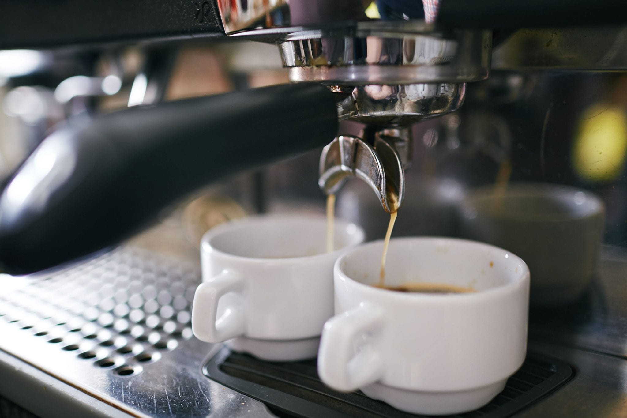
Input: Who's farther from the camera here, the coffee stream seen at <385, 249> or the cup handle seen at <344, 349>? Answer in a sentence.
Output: Seen from the camera, of the coffee stream seen at <385, 249> and the cup handle seen at <344, 349> the further one is the coffee stream.
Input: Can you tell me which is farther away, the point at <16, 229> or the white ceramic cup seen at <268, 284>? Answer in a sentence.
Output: For the point at <16, 229> versus the white ceramic cup seen at <268, 284>, the deeper object is the white ceramic cup seen at <268, 284>.
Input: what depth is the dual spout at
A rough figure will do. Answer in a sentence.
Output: Looking through the camera, the dual spout is about 29 cm away.
